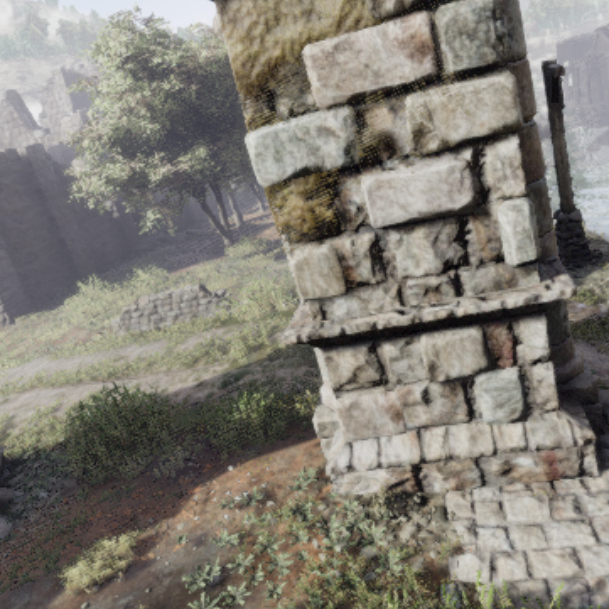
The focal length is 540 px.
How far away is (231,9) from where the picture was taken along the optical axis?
4.89 m

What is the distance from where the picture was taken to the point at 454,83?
4724mm

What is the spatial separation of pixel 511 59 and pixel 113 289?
16.9m

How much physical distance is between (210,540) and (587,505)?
4162 millimetres

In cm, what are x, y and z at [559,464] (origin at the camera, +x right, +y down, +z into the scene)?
(287, 178, 594)

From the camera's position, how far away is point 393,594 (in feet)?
17.6

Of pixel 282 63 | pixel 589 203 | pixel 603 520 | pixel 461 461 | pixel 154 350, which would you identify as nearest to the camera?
pixel 282 63

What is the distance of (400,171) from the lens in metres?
5.14

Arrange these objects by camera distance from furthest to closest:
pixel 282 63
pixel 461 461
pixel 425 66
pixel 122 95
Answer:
1. pixel 122 95
2. pixel 461 461
3. pixel 282 63
4. pixel 425 66

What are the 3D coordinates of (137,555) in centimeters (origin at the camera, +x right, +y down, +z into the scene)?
(-189, 288, 677)

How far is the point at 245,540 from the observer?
6485mm

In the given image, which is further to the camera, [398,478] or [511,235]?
[398,478]

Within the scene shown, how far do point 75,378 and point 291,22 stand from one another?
10269mm

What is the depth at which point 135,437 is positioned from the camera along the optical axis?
8.88 meters

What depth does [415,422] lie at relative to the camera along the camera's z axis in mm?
6361

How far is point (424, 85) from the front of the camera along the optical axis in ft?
15.7

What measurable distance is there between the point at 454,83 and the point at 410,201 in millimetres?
1173

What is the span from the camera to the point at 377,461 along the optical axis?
6.45 meters

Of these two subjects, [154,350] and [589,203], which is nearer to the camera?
[154,350]

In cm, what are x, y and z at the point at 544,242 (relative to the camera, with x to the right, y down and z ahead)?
(270, -71, 578)

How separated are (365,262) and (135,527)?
433cm

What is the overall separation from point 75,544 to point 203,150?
13.2 m

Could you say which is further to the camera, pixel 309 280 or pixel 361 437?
pixel 361 437
